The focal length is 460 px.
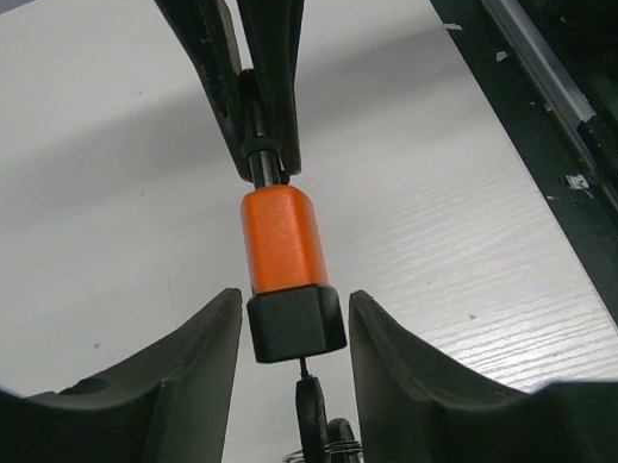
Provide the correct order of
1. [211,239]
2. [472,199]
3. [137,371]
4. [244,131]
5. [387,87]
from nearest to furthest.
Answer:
[137,371] < [244,131] < [472,199] < [211,239] < [387,87]

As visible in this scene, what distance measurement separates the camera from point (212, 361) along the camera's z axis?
10.4 centimetres

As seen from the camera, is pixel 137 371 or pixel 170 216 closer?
pixel 137 371

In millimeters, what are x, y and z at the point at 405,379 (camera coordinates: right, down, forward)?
(17, 26, 79)

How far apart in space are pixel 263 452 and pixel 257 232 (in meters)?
0.184

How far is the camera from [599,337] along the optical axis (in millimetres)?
243

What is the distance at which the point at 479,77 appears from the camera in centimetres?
33.8

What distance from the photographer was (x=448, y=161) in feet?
0.983

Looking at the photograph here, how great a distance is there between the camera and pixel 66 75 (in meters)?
0.400

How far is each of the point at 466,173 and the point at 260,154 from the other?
0.203 m

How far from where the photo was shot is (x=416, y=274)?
27.4cm

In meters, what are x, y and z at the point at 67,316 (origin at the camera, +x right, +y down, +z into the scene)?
(-0.163, 0.057, 0.306)

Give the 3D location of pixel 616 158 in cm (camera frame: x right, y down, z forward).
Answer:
(18.4, -4.4, 27.8)

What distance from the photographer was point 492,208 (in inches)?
11.08

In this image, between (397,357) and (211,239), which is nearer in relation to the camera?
(397,357)

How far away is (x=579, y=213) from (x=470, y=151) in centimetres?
7.6

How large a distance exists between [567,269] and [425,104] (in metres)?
0.140

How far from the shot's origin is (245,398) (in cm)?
26.3

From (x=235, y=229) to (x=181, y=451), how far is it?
23.5cm

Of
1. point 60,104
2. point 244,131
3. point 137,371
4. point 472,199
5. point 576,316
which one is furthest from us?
point 60,104

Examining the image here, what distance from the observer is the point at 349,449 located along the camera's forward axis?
12.1cm

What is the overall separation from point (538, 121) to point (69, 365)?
0.351m

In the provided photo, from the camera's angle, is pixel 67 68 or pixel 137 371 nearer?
pixel 137 371
